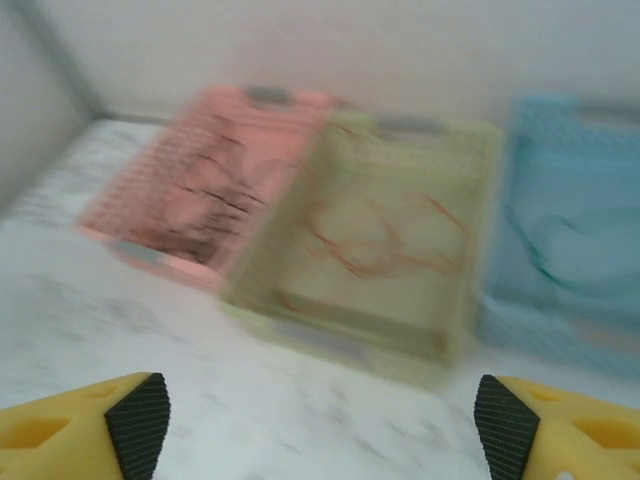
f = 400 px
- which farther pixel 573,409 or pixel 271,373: pixel 271,373
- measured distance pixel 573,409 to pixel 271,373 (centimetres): 34.2
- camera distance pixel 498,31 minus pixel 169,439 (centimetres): 6.4
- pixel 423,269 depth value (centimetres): 42.4
